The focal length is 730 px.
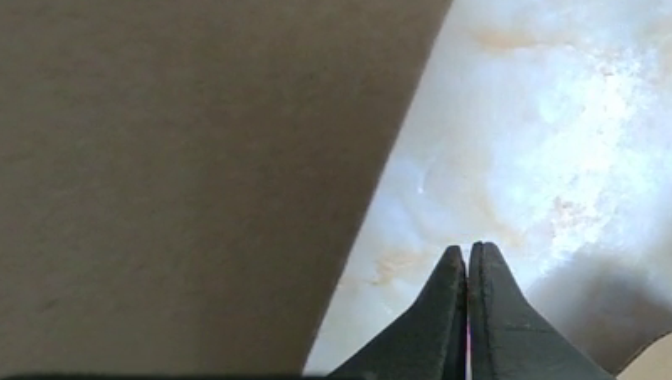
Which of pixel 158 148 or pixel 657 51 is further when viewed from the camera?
pixel 657 51

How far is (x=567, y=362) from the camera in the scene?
85 mm

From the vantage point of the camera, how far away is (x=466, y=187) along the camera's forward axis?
21.0 centimetres

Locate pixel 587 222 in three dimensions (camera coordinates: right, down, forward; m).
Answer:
(0.078, 0.010, 0.216)

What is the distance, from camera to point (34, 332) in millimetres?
88

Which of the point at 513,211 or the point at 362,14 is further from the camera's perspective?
the point at 513,211

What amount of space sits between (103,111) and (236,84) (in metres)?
0.015

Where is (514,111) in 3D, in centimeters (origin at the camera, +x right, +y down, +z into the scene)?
(5.2, -2.3, 20.3)

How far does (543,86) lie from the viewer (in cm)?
20.1

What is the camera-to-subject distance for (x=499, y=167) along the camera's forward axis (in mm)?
209

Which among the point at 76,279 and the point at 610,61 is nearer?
the point at 76,279

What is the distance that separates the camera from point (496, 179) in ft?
0.688

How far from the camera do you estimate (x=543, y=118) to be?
20.4 centimetres

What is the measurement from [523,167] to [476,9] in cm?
4.9

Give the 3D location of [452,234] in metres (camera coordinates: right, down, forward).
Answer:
(0.035, 0.013, 0.215)

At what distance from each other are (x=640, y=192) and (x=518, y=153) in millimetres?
43

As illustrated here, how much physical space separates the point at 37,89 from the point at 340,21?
3.5 centimetres

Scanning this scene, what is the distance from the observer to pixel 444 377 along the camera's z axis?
8.4cm

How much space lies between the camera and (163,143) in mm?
87

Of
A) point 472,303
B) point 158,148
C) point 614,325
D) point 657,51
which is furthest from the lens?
point 614,325

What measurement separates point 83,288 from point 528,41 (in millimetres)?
145

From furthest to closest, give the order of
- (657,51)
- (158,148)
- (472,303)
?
(657,51) > (472,303) > (158,148)
